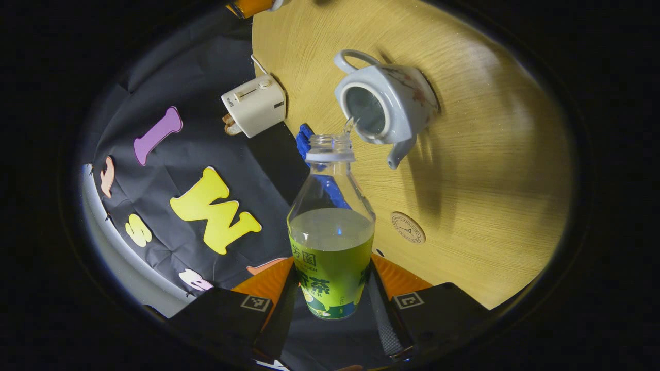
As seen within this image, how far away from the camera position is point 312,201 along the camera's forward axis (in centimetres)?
9.3

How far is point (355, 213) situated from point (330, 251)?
0.028m

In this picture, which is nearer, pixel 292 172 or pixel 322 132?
pixel 322 132

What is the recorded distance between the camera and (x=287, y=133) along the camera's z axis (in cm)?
58.5

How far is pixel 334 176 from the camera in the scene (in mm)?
95

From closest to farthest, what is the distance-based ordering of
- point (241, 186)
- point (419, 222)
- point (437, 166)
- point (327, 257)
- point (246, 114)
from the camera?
1. point (327, 257)
2. point (437, 166)
3. point (419, 222)
4. point (246, 114)
5. point (241, 186)

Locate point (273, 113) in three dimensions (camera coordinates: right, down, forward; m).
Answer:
(-0.156, -0.234, 0.385)

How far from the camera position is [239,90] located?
0.291m

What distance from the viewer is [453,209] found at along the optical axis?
0.517 ft

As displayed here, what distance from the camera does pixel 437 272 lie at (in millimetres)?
278

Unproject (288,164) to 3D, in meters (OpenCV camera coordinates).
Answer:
(-0.159, -0.108, 0.601)

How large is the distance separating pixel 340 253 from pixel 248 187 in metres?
0.577

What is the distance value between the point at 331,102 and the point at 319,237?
0.234 metres

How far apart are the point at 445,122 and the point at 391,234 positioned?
14.12 inches

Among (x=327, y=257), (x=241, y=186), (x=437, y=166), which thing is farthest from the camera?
(x=241, y=186)

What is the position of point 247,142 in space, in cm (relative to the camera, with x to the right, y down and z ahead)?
(-31.1, -19.7, 54.1)

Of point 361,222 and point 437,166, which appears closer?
point 361,222

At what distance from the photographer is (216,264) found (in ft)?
1.885

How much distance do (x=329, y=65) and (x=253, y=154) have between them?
1.613 ft

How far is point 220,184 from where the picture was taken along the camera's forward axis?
52.9 centimetres

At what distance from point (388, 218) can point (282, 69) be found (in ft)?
1.501

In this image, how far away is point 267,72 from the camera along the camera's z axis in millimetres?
331

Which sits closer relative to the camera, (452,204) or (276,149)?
(452,204)
